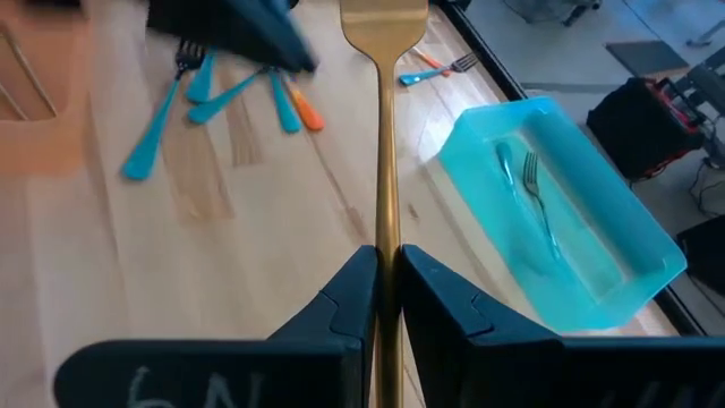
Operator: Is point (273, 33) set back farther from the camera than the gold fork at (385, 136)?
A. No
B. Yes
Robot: B
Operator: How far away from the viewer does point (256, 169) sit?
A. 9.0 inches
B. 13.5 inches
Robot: B
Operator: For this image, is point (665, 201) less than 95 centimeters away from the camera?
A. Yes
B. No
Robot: B
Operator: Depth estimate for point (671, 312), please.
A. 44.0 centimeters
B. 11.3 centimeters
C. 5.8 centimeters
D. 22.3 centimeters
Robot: A
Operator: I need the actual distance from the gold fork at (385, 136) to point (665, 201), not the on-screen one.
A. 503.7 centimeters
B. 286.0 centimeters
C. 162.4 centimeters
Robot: B
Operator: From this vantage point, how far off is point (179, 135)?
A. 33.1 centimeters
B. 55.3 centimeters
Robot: A
